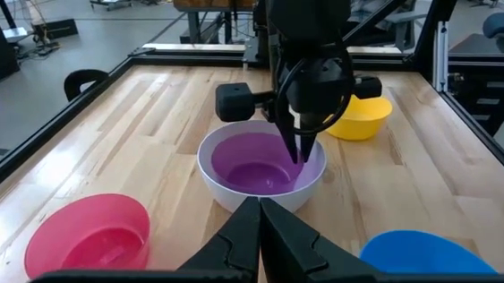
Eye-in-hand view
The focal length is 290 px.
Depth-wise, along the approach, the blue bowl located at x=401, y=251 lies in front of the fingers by 5.9 inches.
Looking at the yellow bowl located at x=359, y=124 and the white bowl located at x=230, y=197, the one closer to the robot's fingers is the white bowl.
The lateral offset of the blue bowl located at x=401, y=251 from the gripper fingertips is 6.4 inches to the right.
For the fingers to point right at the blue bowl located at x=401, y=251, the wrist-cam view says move down.
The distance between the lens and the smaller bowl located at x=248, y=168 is 17.3 inches.
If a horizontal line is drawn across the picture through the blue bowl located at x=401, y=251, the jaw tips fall above it.
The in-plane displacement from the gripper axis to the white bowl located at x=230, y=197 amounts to 0.5 inches to the left and 3.8 inches down.
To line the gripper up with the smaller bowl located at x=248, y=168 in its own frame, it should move 0.6 inches to the right and 4.0 inches down.
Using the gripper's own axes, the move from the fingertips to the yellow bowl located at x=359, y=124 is 7.6 inches to the right, 1.6 inches down and 14.1 inches forward.
